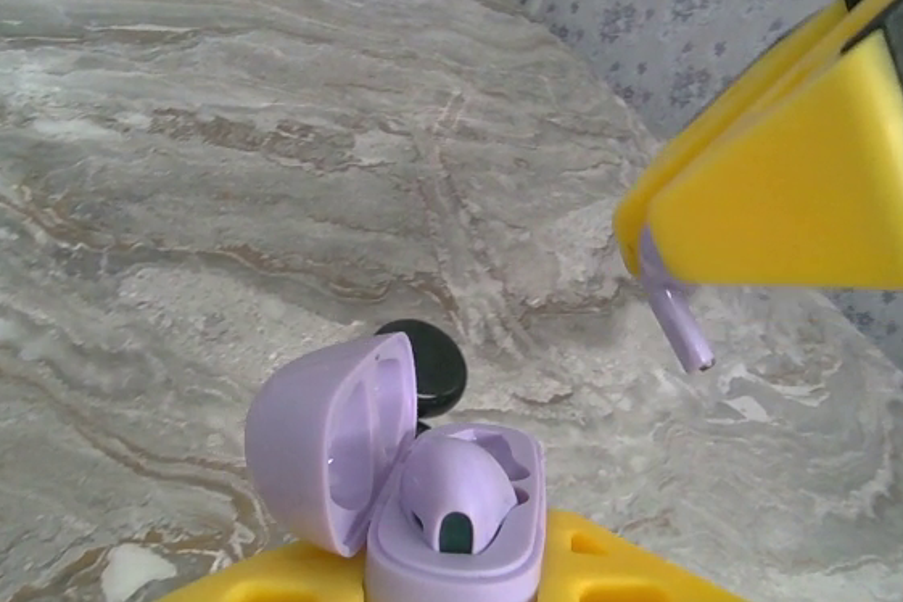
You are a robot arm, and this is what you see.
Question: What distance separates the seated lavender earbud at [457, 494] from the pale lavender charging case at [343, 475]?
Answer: 1.4 centimetres

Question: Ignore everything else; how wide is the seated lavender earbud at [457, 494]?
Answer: 1.3 centimetres

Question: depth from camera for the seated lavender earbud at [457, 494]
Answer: 6.8 centimetres

